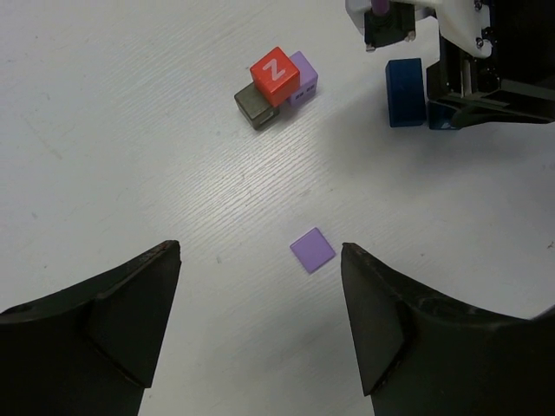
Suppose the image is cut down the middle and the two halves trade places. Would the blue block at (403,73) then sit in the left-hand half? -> Yes.
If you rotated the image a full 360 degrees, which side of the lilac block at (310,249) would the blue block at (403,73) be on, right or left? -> Right.
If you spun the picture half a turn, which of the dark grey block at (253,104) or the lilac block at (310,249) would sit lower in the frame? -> The dark grey block.
